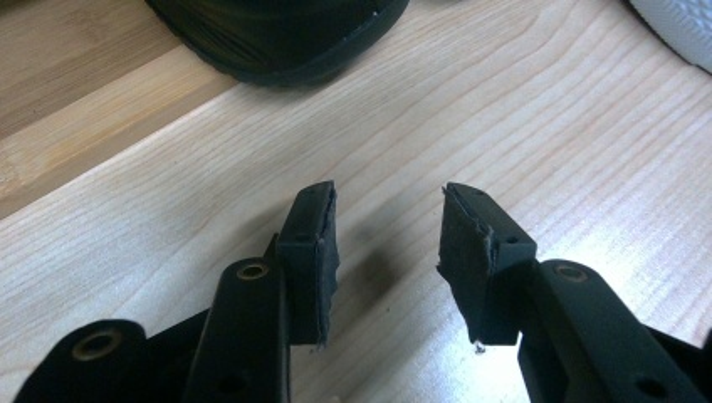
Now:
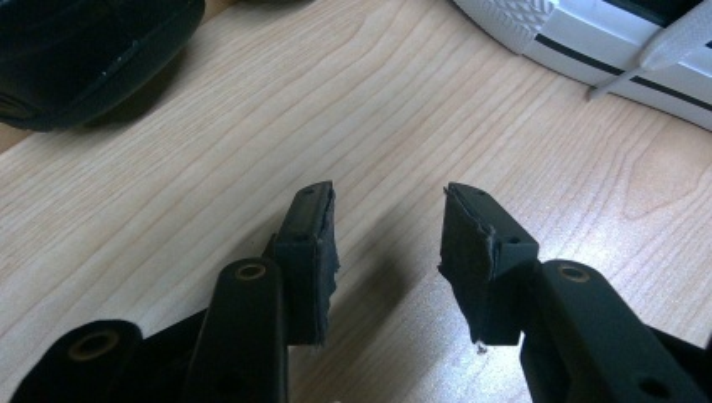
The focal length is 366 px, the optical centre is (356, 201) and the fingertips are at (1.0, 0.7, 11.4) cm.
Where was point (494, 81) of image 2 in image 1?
[666, 88]
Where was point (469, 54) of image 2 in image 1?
[641, 59]
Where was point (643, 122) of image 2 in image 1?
out of view
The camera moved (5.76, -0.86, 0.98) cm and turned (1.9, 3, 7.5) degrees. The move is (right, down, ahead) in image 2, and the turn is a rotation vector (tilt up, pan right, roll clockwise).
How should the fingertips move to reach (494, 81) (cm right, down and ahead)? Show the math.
Same point in image 1: (666, 88)
Lens distortion: small
With the camera's turn undone = (666, 88) rotated by (-1.9, -3, -7.5) degrees = (616, 69)
Parallax in x = 616 - 494 = 122 px
Pixels from centre = 616 - 356 = 260 px
Depth = (focal length * move right - pixels from centre * move ahead) / parallax = (366 * 5.76 - 260 * 0.98) / 122 = (2108.16 - 254.8) / 122 = 1853.36 / 122 = 15.2 cm
Right of the camera = (x - centre x) * depth / focal length = (494 - 356) * 15.2 / 366 = 5.7 cm
Down from the camera = (y - centre y) * depth / focal length = (81 - 201) * 15.2 / 366 = -5.0 cm
From the fingertips = (right, down, depth) - fingertips = (5.7, -5.0, 15.2) - (1.0, 0.7, 11.4) = (4.7, -5.7, 3.8) cm
Between the fingers? no
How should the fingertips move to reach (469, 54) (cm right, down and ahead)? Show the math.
Same point in image 1: (641, 59)
Lens distortion: small
With the camera's turn undone = (641, 59) rotated by (-1.9, -3, -7.5) degrees = (589, 45)
Parallax in x = 589 - 469 = 120 px
Pixels from centre = 589 - 356 = 233 px
Depth = (focal length * move right - pixels from centre * move ahead) / parallax = (366 * 5.76 - 233 * 0.98) / 120 = (2108.16 - 228.34) / 120 = 1879.82 / 120 = 15.7 cm
Right of the camera = (x - centre x) * depth / focal length = (469 - 356) * 15.7 / 366 = 4.8 cm
Down from the camera = (y - centre y) * depth / focal length = (54 - 201) * 15.7 / 366 = -6.3 cm
From the fingertips = (right, down, depth) - fingertips = (4.8, -6.3, 15.7) - (1.0, 0.7, 11.4) = (3.8, -7.0, 4.3) cm
Between the fingers? no
